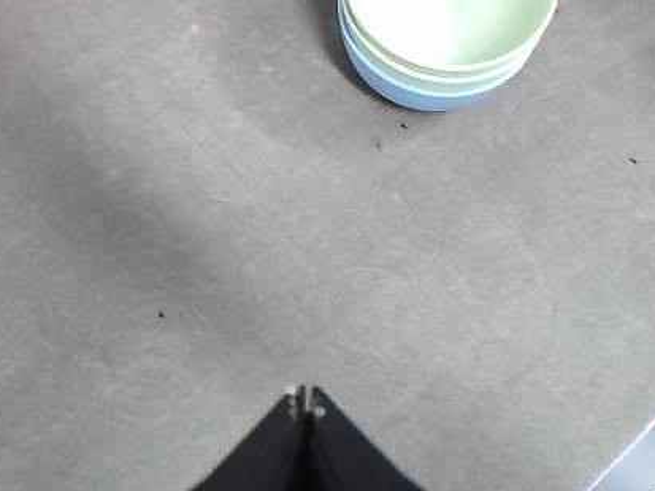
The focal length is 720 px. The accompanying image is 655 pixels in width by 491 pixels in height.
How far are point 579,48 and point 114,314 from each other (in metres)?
0.40

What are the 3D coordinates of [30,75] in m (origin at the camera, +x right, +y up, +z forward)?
(-0.213, 0.122, 0.516)

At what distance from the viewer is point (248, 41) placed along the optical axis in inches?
21.43

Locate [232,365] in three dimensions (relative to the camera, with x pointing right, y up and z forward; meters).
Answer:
(-0.060, -0.076, 0.452)

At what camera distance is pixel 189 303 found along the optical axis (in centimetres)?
46.4

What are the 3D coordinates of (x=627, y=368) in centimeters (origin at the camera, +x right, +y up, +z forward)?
(19.5, -8.1, 47.7)

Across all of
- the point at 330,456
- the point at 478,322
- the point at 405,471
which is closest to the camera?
the point at 330,456

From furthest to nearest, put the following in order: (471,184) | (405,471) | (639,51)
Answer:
(639,51) > (471,184) > (405,471)

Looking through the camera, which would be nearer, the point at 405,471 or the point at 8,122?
the point at 405,471

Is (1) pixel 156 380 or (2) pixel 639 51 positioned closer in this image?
(1) pixel 156 380

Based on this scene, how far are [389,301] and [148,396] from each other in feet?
0.55

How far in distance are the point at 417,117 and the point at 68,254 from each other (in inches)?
10.36

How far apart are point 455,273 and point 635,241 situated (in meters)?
0.13

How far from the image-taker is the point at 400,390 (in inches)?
17.95

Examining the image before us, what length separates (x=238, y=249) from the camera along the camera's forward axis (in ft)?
1.58

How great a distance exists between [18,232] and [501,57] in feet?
1.10

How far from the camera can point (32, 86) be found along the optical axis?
1.682 feet

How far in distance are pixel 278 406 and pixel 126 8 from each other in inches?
19.38

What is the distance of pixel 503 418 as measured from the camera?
457mm

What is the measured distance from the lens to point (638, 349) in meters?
0.48

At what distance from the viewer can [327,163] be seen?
511 millimetres

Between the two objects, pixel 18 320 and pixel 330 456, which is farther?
pixel 18 320

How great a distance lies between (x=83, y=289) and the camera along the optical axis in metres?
0.46
